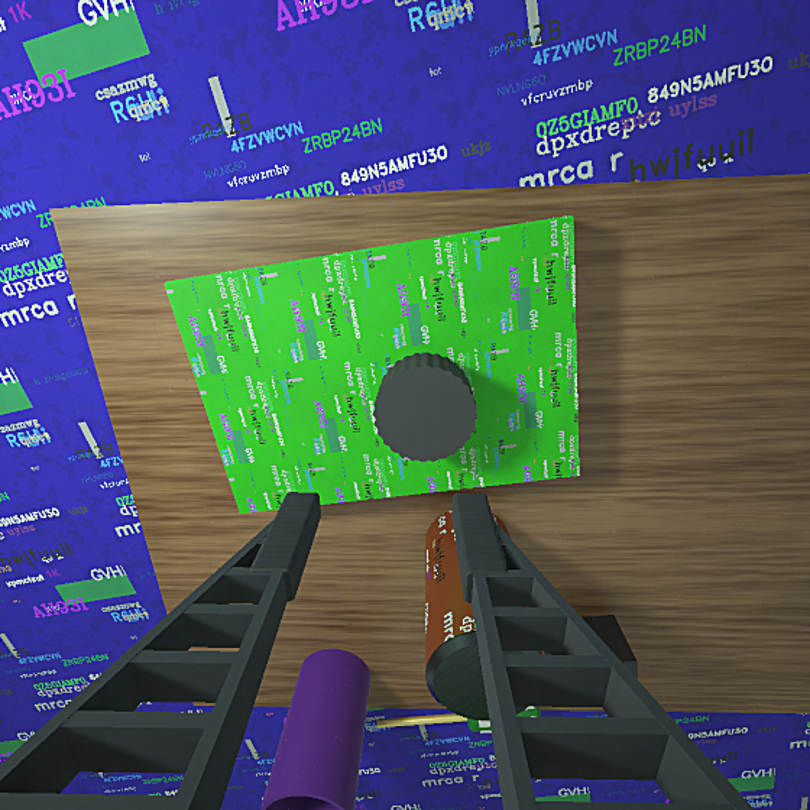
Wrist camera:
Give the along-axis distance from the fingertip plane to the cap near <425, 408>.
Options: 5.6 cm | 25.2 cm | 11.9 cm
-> 11.9 cm
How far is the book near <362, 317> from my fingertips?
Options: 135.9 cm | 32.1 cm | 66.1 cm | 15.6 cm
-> 15.6 cm
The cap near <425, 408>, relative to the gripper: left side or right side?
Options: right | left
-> right
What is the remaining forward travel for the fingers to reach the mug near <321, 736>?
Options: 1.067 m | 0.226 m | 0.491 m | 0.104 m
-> 0.104 m
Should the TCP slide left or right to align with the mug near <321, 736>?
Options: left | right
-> left
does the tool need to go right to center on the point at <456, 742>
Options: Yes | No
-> Yes
